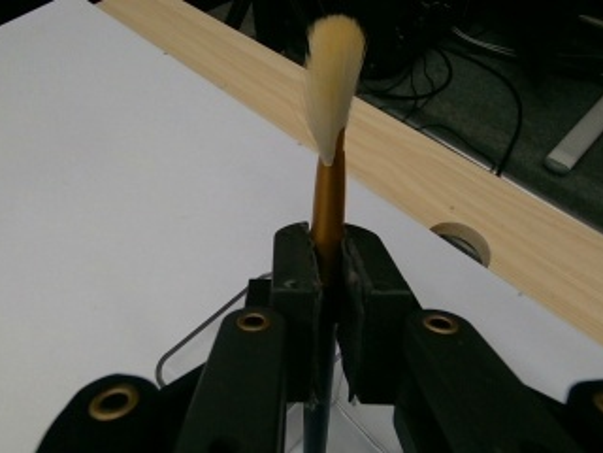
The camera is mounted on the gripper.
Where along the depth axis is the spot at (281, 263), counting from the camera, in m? About 0.086m.
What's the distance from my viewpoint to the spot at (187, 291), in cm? About 27.5cm.
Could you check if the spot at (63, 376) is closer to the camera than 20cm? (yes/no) No.
